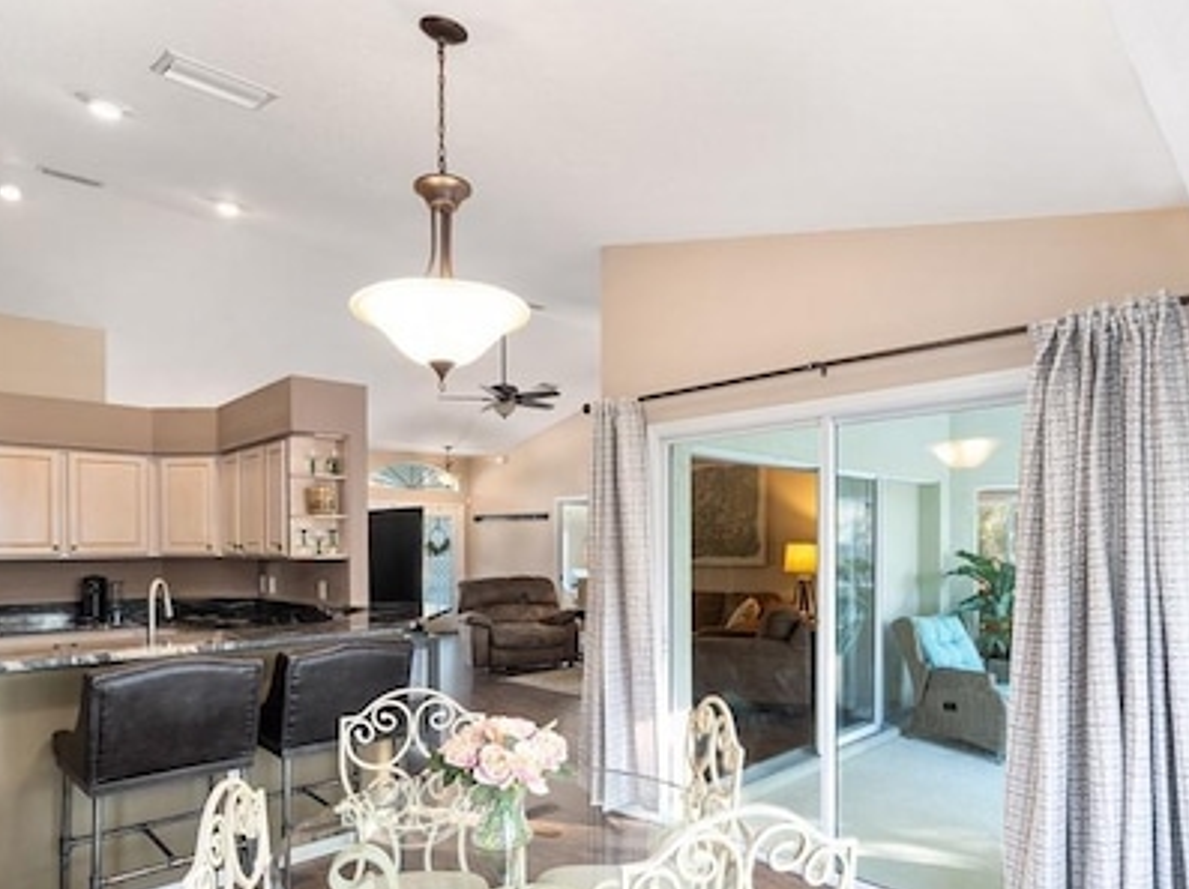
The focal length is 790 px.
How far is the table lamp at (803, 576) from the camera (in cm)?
374.4
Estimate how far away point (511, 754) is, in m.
1.787
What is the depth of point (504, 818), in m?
1.832
